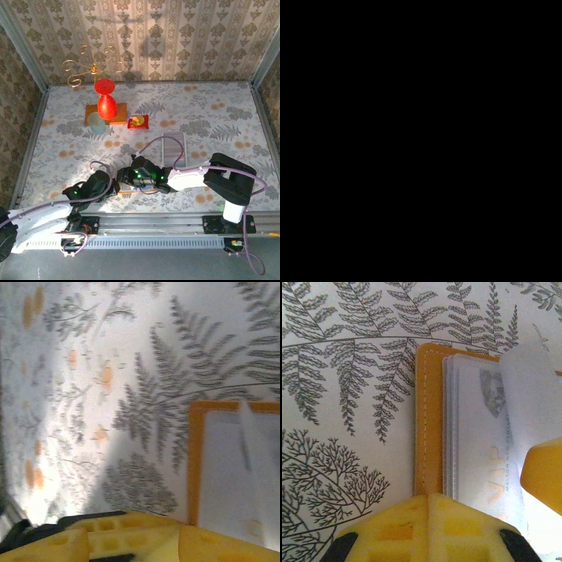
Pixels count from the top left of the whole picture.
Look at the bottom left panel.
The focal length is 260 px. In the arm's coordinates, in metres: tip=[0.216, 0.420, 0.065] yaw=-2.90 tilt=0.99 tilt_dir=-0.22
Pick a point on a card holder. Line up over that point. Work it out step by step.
Card holder: at (193, 462)
Spot straight below the gripper: (217, 511)
Error right in the picture ≈ -0.013 m
Error up in the picture ≈ 0.022 m
Picture right, in the arm's axes = (cos(yaw), sin(yaw)) = (cos(-2.90), sin(-2.90)) = (-0.971, -0.239)
Picture up, in the arm's axes = (-sin(yaw), cos(yaw)) = (0.239, -0.971)
Move = error right * picture right + error up * picture up = -0.013 * (-0.971, -0.239) + 0.022 * (0.239, -0.971) = (0.018, -0.018) m
Target = tip + move = (0.216, 0.420) + (0.018, -0.018) = (0.234, 0.402) m
Length of the move = sqrt(0.018^2 + (-0.018)^2) = 0.025 m
Lined up before moving (within 0.02 m)? 0.025 >= 0.02, so no
